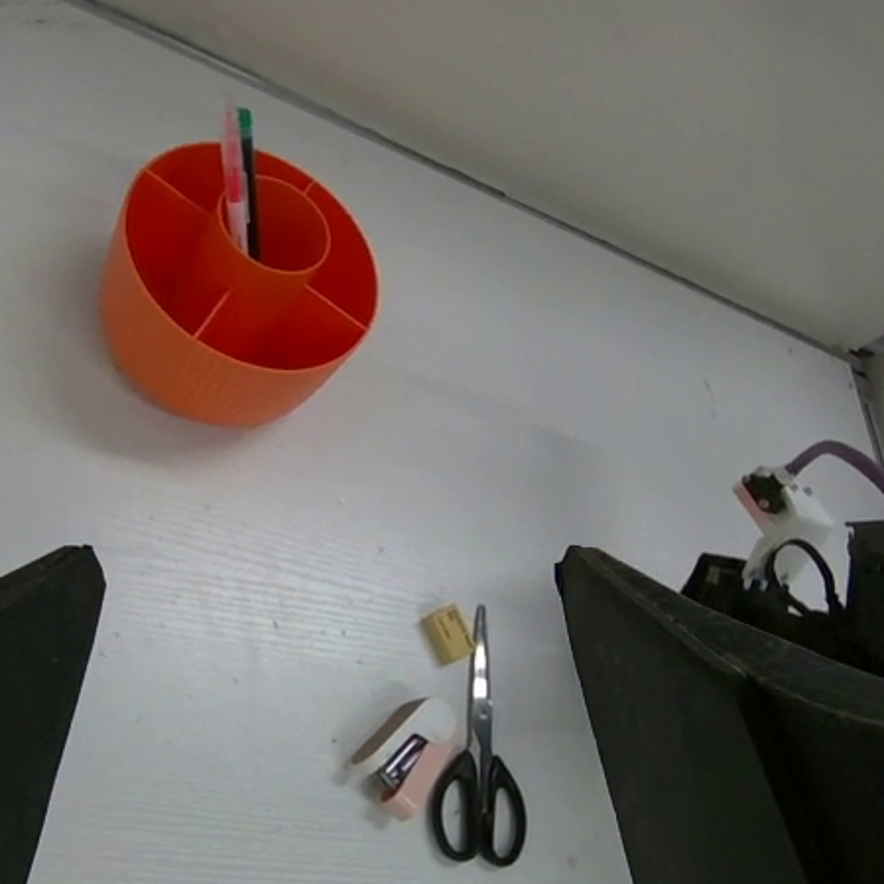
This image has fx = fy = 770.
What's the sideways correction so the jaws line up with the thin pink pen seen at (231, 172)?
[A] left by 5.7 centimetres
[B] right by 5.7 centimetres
[A] left by 5.7 centimetres
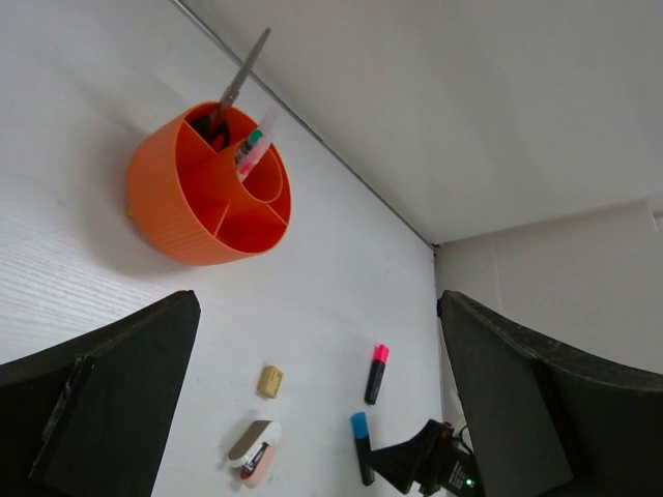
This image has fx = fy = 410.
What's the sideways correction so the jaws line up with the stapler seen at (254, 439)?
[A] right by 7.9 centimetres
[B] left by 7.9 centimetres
[B] left by 7.9 centimetres
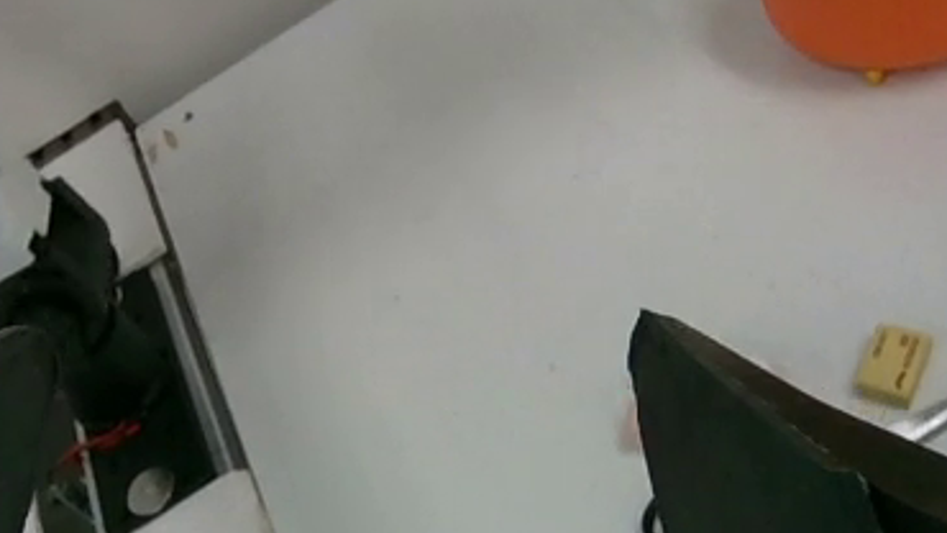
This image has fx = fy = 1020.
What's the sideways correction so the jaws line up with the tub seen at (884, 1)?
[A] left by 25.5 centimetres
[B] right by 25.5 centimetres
[B] right by 25.5 centimetres
